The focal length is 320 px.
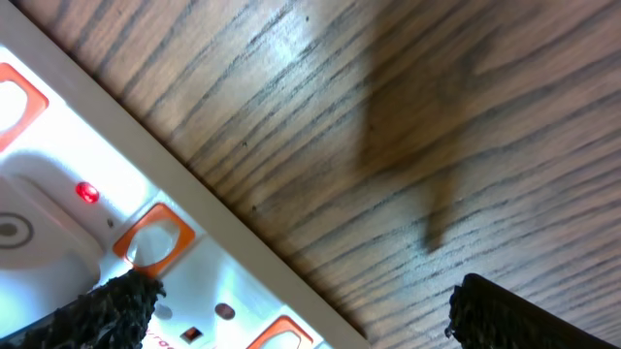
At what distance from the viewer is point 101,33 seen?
95 mm

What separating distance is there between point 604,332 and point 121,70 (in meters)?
0.19

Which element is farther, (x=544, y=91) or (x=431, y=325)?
(x=431, y=325)

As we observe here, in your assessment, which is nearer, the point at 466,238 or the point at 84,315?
the point at 84,315

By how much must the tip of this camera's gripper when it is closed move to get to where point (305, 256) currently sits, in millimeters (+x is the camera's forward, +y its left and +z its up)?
(23, 1, 4)

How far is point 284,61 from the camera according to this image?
3.63 inches

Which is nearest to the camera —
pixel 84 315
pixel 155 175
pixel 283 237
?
pixel 84 315

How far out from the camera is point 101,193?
0.295 ft

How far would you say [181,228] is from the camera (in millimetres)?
95

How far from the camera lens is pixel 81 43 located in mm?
97

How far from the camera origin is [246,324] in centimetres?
10.2

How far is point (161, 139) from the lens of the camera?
106mm

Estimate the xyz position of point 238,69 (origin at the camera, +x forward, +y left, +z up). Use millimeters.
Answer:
(95, 21, 31)

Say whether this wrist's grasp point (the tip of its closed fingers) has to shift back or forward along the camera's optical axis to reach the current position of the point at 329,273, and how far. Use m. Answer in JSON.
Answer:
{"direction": "forward", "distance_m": 0.025}

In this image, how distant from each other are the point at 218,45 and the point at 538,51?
0.09m

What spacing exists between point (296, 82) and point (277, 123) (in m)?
0.01

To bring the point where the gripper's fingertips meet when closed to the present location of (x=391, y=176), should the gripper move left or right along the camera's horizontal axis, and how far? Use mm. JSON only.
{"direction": "right", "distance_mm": 27}

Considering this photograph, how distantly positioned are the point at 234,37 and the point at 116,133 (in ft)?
0.15

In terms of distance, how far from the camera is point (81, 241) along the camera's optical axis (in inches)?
3.21

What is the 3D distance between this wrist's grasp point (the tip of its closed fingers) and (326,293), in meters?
0.03

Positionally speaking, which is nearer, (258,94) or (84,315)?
(84,315)

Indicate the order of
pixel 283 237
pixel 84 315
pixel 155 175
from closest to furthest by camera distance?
pixel 84 315, pixel 155 175, pixel 283 237

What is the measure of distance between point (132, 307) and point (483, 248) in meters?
0.11

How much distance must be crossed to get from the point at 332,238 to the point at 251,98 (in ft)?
0.18

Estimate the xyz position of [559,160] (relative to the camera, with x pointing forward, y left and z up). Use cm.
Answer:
(9.3, -7.6, 0.4)

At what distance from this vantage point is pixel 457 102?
0.09 meters

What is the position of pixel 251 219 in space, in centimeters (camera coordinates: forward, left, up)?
(11.4, 2.0, -1.7)
